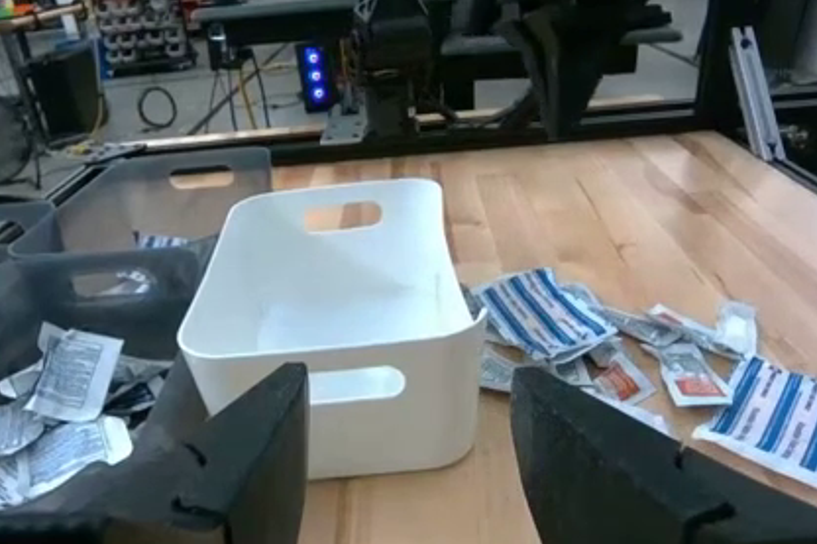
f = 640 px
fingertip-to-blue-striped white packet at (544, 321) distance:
29 centimeters
